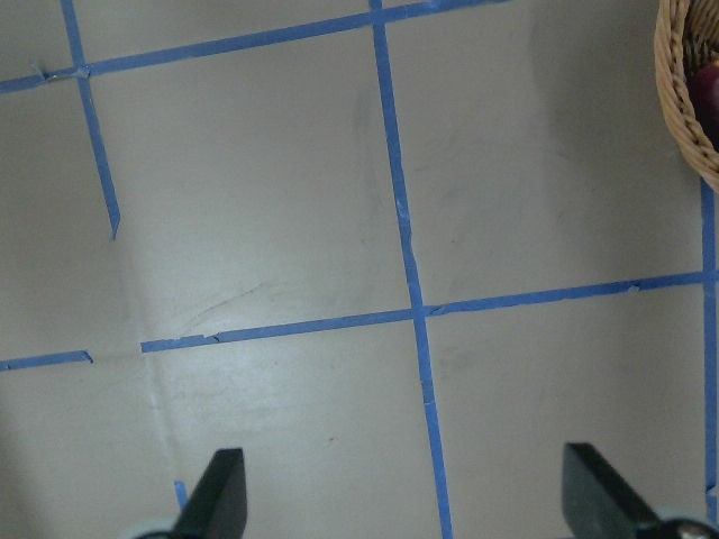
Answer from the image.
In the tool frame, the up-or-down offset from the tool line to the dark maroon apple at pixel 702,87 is seventeen centimetres up.
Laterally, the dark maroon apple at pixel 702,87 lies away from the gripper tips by twenty-three centimetres right.
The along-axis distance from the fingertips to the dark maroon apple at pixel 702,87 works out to twenty-two centimetres.
